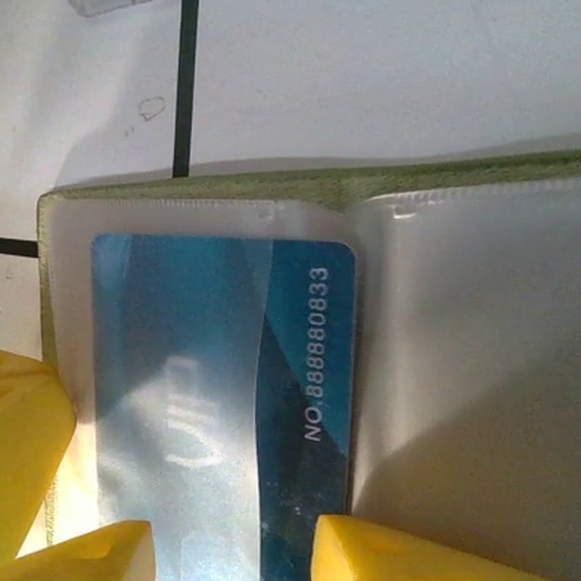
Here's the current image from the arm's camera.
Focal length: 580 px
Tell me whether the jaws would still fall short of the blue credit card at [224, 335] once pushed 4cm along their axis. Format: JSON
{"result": false}
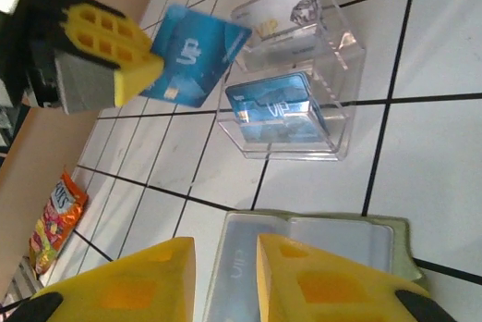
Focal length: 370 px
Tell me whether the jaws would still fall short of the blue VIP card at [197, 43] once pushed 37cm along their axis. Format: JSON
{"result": false}
